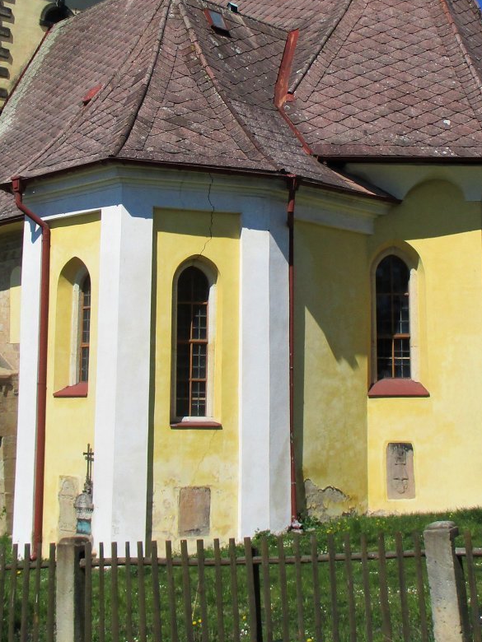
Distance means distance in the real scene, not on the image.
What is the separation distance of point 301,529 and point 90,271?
14.2ft

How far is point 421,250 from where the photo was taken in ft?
55.1

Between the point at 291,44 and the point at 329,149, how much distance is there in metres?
3.22

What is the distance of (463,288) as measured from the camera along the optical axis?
16367 mm

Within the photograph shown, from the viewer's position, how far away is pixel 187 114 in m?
15.4

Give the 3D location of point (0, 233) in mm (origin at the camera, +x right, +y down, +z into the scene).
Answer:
(-4033, -1473, 18954)

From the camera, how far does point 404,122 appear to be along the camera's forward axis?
55.2 feet

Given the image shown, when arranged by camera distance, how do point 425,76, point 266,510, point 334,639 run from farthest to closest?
1. point 425,76
2. point 266,510
3. point 334,639

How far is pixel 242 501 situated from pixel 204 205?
3.83 m

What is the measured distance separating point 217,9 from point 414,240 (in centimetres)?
519

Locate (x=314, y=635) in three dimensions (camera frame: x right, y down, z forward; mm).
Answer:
(538, 2295, 8627)

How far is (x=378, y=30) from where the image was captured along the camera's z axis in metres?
18.3

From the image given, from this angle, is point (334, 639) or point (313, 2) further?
point (313, 2)

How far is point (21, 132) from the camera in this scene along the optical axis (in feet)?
70.5

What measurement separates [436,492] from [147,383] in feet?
15.2

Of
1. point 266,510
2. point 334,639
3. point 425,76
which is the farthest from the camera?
point 425,76

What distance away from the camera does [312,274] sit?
15908 millimetres

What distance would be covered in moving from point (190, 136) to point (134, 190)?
47.6 inches

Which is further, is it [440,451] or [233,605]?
[440,451]

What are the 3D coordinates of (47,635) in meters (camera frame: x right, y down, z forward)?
(-1.57, 2.53, 9.52)

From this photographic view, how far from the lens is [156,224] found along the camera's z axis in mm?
14587

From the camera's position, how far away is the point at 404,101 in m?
17.2
